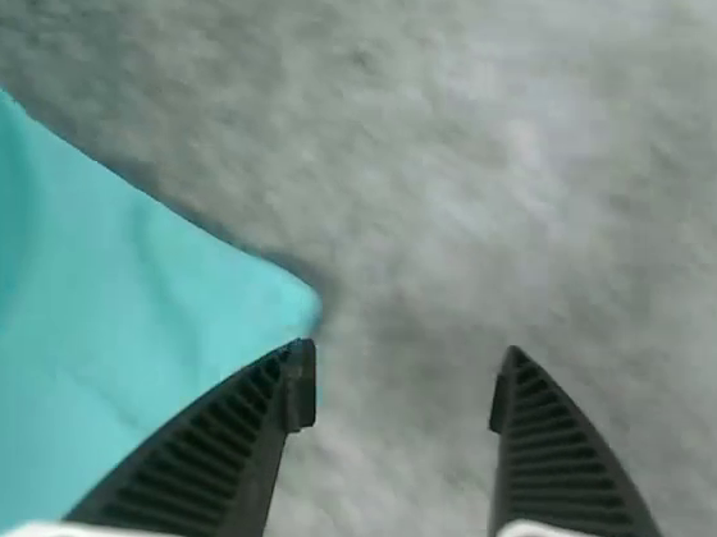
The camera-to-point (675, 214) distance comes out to 16.0 centimetres.
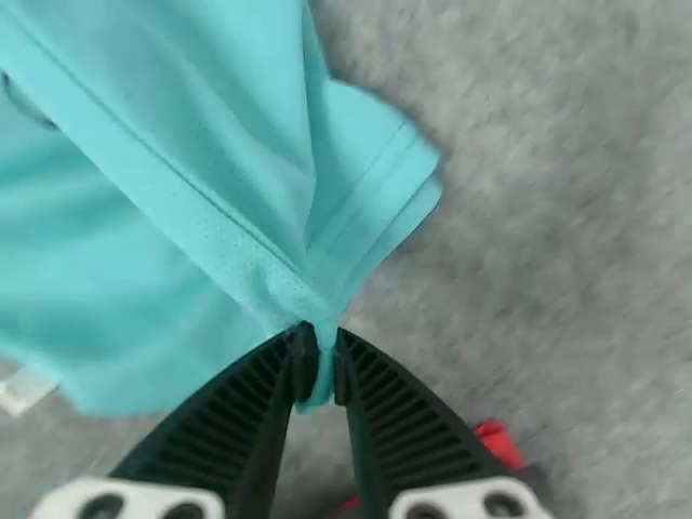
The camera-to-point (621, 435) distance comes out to 26.0 centimetres.
